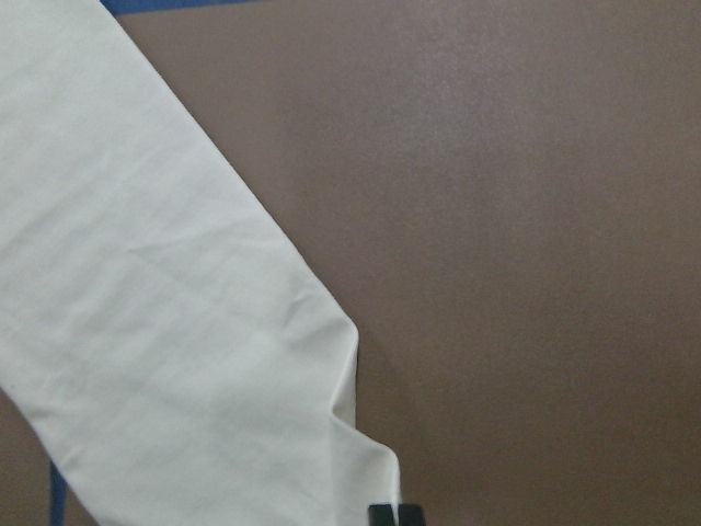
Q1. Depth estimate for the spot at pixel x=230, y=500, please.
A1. 7.4 inches

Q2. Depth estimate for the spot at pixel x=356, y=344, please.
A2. 7.5 inches

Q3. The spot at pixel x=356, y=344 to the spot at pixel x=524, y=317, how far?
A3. 2.5 inches

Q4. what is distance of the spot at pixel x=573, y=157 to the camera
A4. 7.6 inches

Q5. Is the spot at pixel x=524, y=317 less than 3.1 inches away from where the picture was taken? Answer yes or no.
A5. no

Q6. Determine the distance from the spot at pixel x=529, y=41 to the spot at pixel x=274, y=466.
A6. 7.6 inches

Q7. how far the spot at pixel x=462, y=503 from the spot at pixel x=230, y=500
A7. 3.3 inches

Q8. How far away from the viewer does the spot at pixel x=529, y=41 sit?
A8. 8.0 inches

